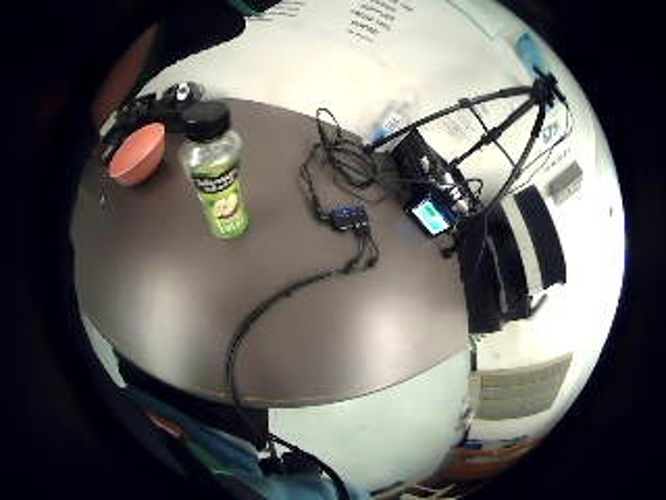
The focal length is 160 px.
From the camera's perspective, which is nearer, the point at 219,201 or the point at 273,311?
the point at 219,201

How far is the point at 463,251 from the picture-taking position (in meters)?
0.417

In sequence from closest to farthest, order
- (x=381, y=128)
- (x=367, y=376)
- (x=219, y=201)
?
(x=219, y=201), (x=367, y=376), (x=381, y=128)

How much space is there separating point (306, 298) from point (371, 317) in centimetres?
11.7

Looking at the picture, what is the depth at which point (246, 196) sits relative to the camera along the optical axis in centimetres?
26.0

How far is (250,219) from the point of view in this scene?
0.816 feet

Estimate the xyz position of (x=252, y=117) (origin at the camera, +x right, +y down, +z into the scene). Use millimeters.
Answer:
(-253, -366, 349)

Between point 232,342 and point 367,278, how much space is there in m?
0.242

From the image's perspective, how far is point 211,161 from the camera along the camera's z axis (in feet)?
0.300

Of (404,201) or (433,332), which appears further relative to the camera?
(404,201)

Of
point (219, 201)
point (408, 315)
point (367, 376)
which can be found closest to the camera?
point (219, 201)

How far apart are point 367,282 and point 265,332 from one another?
18.9 cm

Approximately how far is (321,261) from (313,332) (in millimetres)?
116

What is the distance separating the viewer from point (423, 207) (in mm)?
367

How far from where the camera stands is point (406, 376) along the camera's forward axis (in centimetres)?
22.2

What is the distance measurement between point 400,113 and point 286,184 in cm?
44.1

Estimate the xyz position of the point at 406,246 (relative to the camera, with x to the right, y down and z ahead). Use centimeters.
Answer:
(16.5, 1.5, 35.9)

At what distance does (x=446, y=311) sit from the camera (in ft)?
1.067

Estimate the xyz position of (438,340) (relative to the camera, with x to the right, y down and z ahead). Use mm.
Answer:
(230, 230, 281)

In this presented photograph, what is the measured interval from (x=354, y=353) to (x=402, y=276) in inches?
7.22

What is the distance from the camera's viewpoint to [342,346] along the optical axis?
0.217 meters

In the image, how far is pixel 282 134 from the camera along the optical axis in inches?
14.26

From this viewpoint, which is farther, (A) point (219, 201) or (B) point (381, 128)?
(B) point (381, 128)
